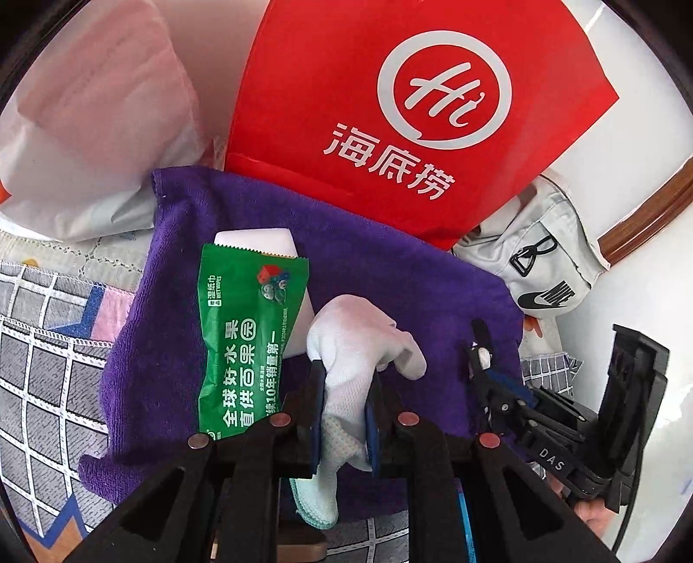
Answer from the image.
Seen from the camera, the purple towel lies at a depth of 0.105 meters.
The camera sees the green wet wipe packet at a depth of 0.125 meters.
